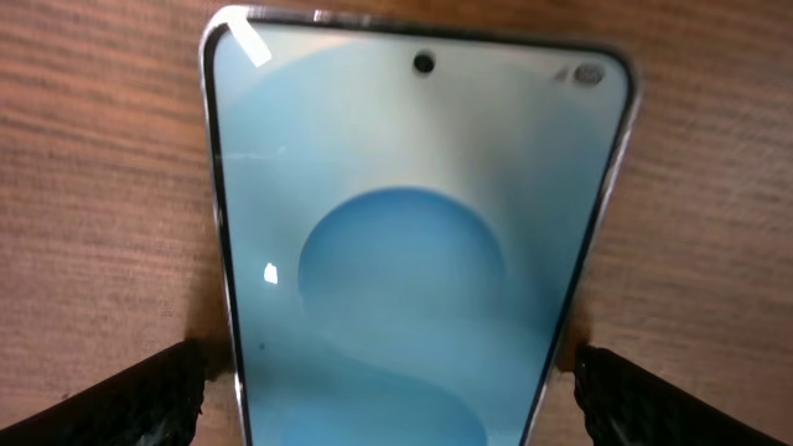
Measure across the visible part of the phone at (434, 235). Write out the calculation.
True span: about 7.7 cm
Endpoints: (217, 223), (588, 245)
Apparent span = sqrt((588 - 217)^2 + (245 - 223)^2) = 372 px
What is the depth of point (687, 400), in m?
0.067
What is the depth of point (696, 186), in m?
0.081
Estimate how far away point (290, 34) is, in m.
0.067
